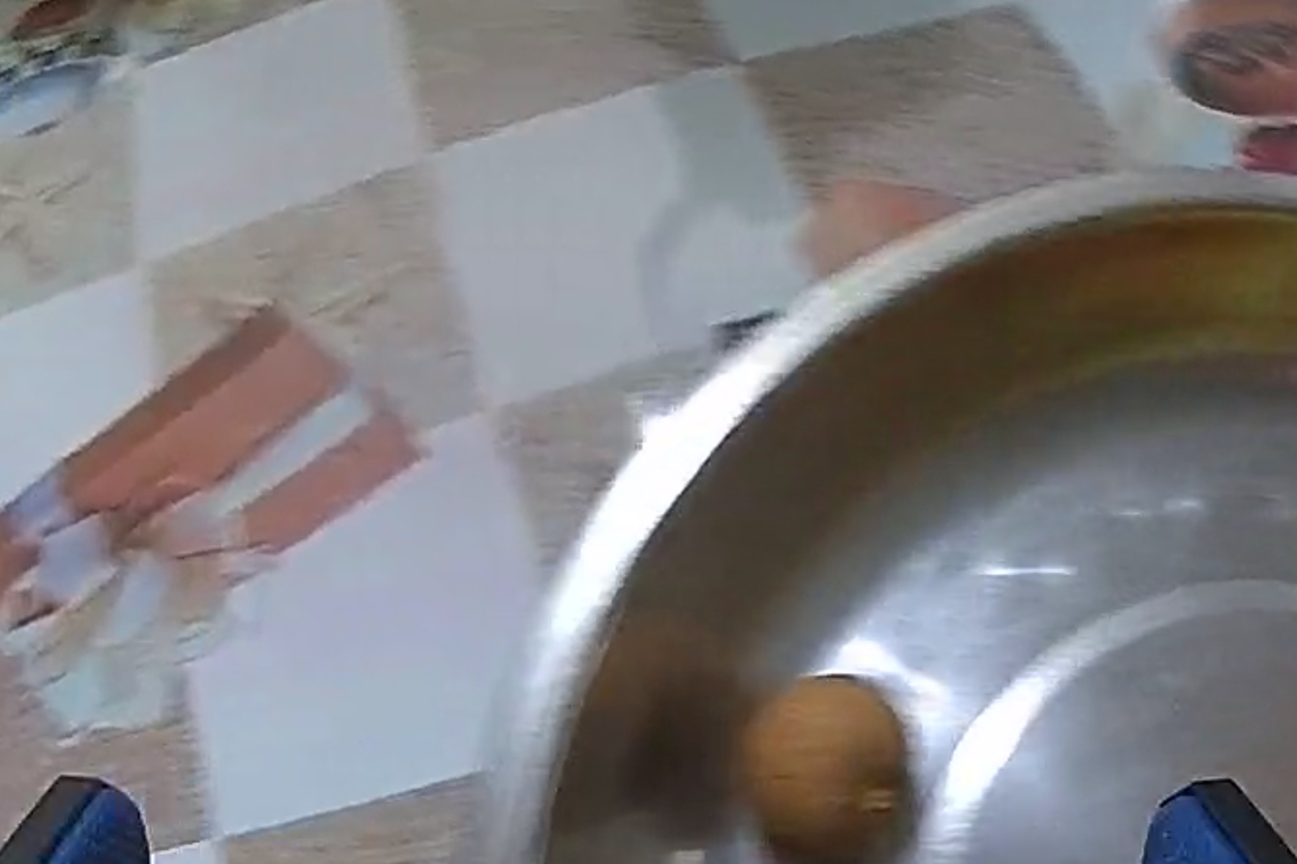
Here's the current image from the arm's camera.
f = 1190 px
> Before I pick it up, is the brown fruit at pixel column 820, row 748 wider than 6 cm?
no
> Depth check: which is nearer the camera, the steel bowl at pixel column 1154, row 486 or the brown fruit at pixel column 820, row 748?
brown fruit
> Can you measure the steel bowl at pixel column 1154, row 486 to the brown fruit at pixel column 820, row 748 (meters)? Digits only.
0.078
